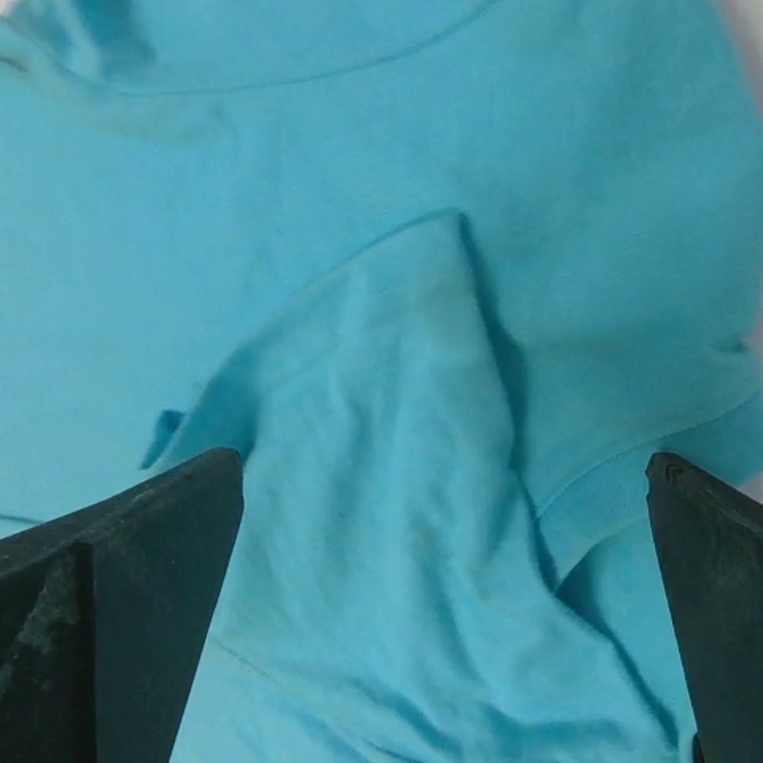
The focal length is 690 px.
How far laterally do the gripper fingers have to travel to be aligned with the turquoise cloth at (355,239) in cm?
2.6 to the left
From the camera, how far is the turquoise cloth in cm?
19.0
